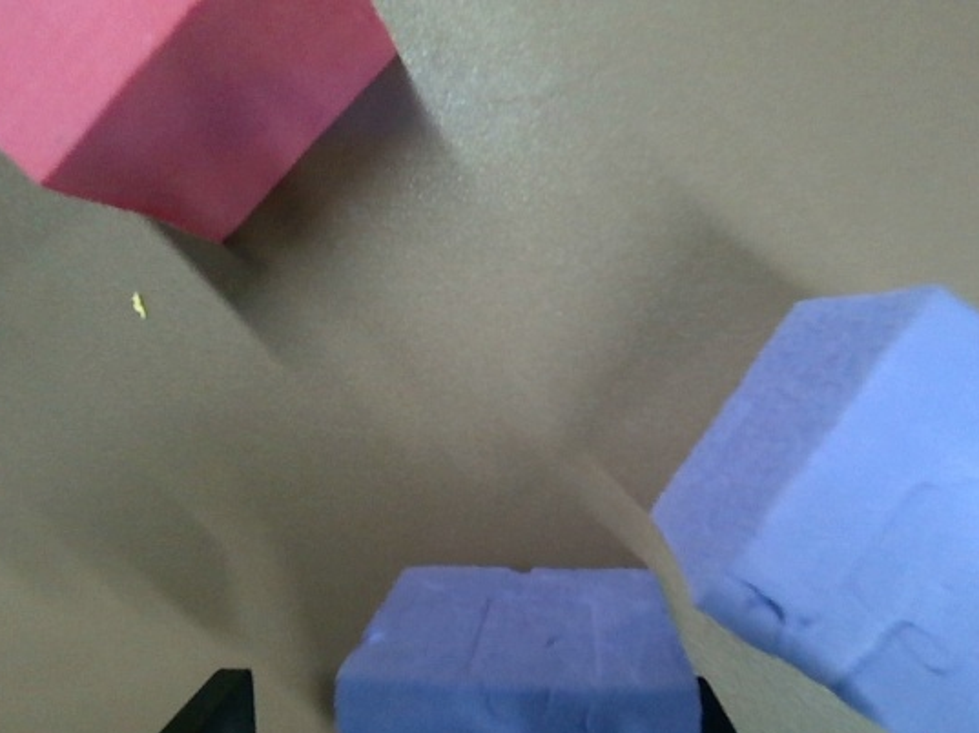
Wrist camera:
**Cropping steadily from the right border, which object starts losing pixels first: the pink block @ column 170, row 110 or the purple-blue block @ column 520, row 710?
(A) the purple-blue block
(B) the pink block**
(A)

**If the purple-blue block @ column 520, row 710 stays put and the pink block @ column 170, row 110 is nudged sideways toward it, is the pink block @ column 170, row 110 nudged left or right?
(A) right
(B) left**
(A)

